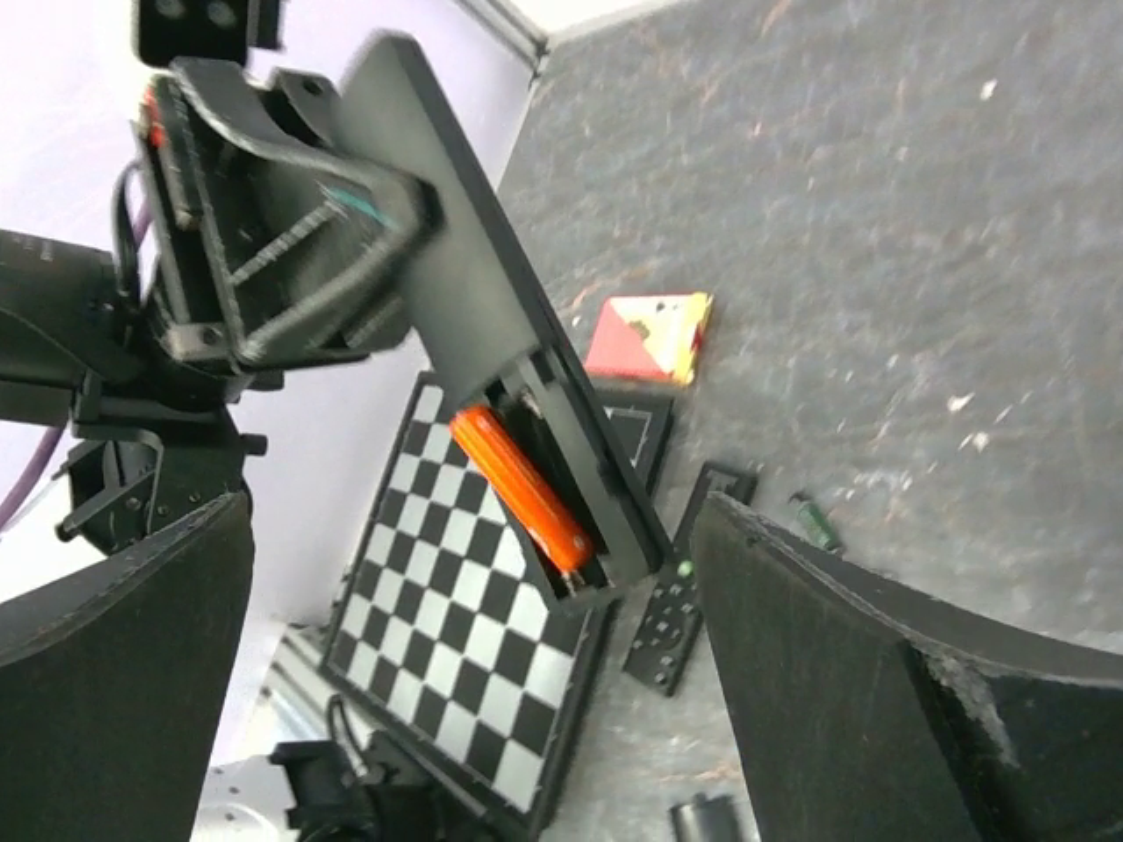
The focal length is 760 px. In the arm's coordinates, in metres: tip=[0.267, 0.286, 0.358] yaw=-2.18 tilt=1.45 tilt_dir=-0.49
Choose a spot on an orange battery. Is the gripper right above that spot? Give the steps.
Orange battery: at (481, 437)
Where the gripper would land: (573, 547)
Offset right in the picture ≈ -0.009 m
Offset up in the picture ≈ 0.024 m
Picture right, in the arm's axes = (cos(yaw), sin(yaw)) = (cos(-2.18), sin(-2.18)) = (-0.572, -0.820)
Picture up, in the arm's axes = (-sin(yaw), cos(yaw)) = (0.820, -0.572)
Move = offset right × picture right + offset up × picture up = -0.009 × (-0.572, -0.820) + 0.024 × (0.820, -0.572) = (0.025, -0.006) m
Goal = tip + move = (0.267, 0.286) + (0.025, -0.006) = (0.292, 0.280) m
Distance to move = √(0.025² + (-0.006)²) = 0.026 m
Lined up (within 0.02 m)? 0.026 ≥ 0.02, so no
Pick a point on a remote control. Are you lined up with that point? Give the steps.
Remote control: at (662, 641)
Where the gripper would land: (573, 547)
Offset right in the picture ≈ -0.168 m, ignoring height (the point only appears right of the landing spot because of the viewpoint)
Offset up in the picture ≈ 0.057 m, ignoring height (the point only appears below the landing spot because of the viewpoint)
Picture right, in the arm's axes = (cos(yaw), sin(yaw)) = (cos(-2.18), sin(-2.18)) = (-0.572, -0.820)
Picture up, in the arm's axes = (-sin(yaw), cos(yaw)) = (0.820, -0.572)
Move = offset right × picture right + offset up × picture up = -0.168 × (-0.572, -0.820) + 0.057 × (0.820, -0.572) = (0.143, 0.105) m
Goal = tip + move = (0.267, 0.286) + (0.143, 0.105) = (0.410, 0.391) m
Distance to move = √(0.143² + 0.105²) = 0.177 m
Lined up (within 0.02 m)? 0.177 ≥ 0.02, so no
